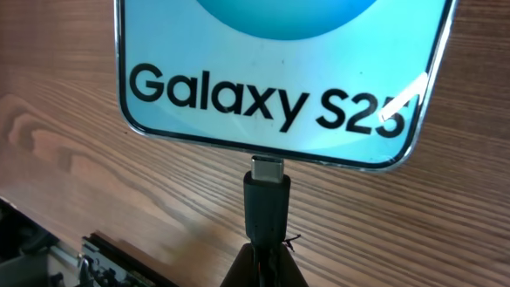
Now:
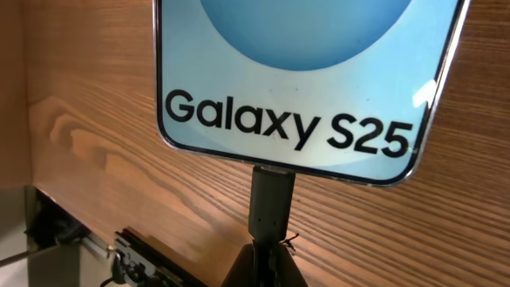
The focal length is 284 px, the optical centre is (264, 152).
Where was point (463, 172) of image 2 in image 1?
[429, 162]
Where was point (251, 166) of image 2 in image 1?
[225, 161]
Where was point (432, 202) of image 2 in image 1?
[401, 193]
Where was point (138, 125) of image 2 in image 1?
[105, 124]
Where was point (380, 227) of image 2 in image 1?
[352, 220]
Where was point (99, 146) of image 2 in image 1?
[64, 148]
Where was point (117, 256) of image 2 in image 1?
[85, 262]
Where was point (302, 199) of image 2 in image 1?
hidden
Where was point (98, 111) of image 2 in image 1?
[62, 110]
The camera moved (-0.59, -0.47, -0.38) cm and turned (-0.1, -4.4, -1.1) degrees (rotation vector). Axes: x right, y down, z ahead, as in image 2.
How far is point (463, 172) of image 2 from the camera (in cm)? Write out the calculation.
In image 1: (429, 162)
Lens distortion: small
Corrected for the turn = (429, 162) rotated by (0.1, 4.4, 1.1) degrees = (459, 166)
Disparity in y = 166 - 172 = -6 px, too small to triangulate
Depth ≈ 21.1 cm
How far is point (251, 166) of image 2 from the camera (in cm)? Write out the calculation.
In image 1: (225, 161)
Lens distortion: small
Corrected for the turn = (225, 161) rotated by (0.1, 4.4, 1.1) degrees = (247, 160)
Disparity in y = 160 - 166 = -6 px, too small to triangulate
Depth ≈ 31.9 cm
